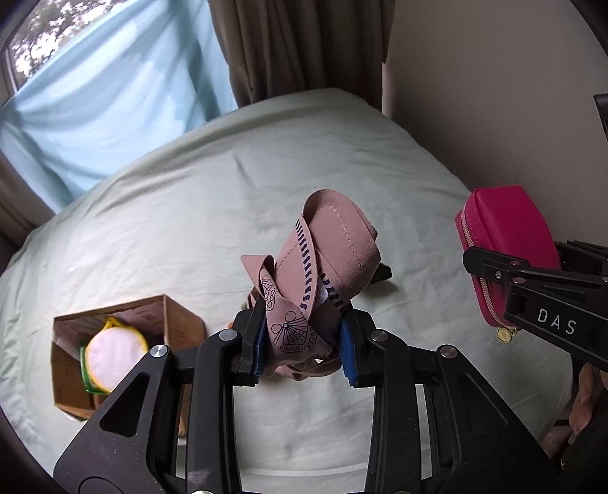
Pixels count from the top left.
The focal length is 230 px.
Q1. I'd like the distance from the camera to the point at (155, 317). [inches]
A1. Approximately 9.7 inches.

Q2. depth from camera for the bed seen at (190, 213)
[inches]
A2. Roughly 17.8 inches from the viewpoint.

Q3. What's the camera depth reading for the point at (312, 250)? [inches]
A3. That's 3.9 inches.

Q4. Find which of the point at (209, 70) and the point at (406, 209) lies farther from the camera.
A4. The point at (209, 70) is more distant.

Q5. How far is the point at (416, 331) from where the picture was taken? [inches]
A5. The camera is 10.3 inches from the point at (416, 331).

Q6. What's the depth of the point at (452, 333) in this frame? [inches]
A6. It's roughly 9.7 inches from the lens.

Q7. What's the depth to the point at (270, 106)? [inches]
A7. It's about 23.9 inches away.

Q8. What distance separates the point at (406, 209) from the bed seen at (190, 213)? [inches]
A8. Around 16.7 inches, point to point.

